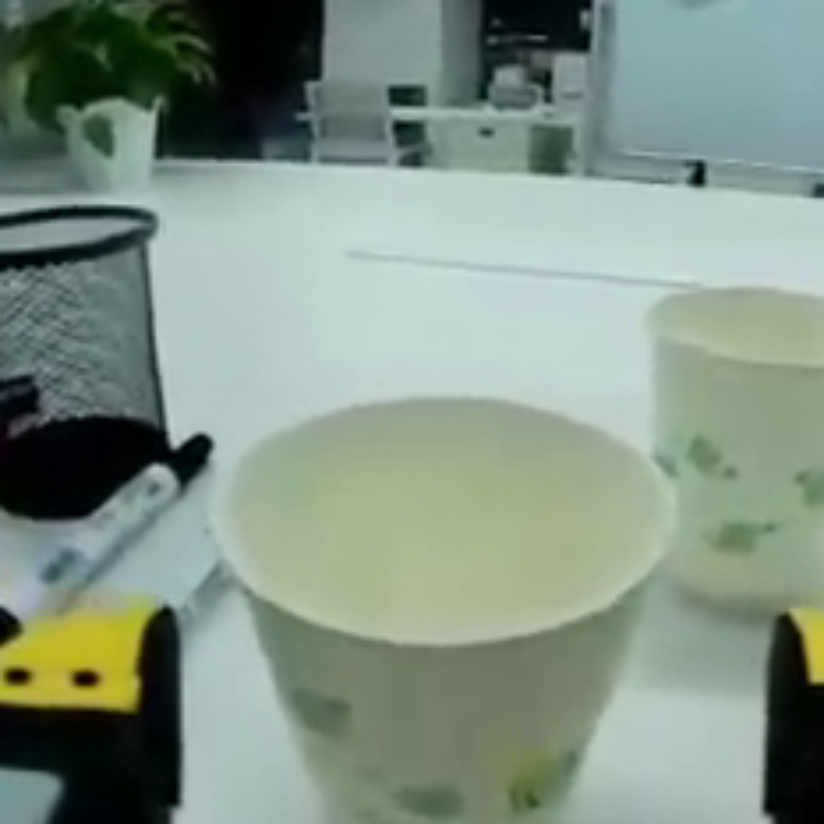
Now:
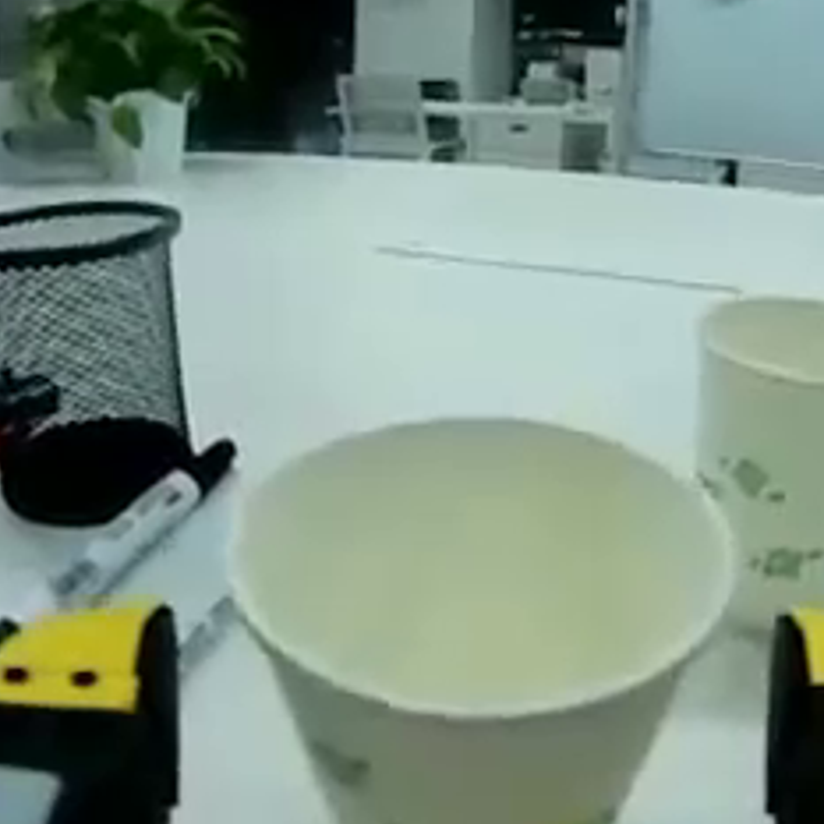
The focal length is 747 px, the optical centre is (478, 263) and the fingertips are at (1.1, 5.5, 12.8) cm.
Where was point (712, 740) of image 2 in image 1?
[684, 709]
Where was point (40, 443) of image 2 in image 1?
[23, 441]
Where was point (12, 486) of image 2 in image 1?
out of view
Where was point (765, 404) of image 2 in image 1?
[717, 386]
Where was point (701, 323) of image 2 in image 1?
[656, 312]
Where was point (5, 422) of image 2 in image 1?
out of view
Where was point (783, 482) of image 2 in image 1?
[735, 459]
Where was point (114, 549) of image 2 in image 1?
[98, 539]
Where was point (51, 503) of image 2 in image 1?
[35, 498]
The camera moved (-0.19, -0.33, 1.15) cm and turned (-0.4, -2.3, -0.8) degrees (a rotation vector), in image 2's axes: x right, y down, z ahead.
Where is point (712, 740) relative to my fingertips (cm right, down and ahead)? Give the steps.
Match in image 1: (684, 709)
Lens distortion: too large to triangulate
Depth ≈ 14.4 cm
Right of the camera ≈ 5.5 cm
Down from the camera ≈ 11.3 cm
From the fingertips = (right, down, depth) - fingertips = (5.5, 11.3, 14.4) - (1.1, 5.5, 12.8) = (4.4, 5.8, 1.6) cm
Between the fingers? no
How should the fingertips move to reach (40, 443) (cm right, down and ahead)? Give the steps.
Match in image 1: (23, 441)
Lens distortion: too large to triangulate
Depth ≈ 20.8 cm
Right of the camera ≈ -14.3 cm
Down from the camera ≈ 5.9 cm
From the fingertips = (right, down, depth) - fingertips = (-14.3, 5.9, 20.8) - (1.1, 5.5, 12.8) = (-15.4, 0.4, 8.0) cm
Between the fingers? no
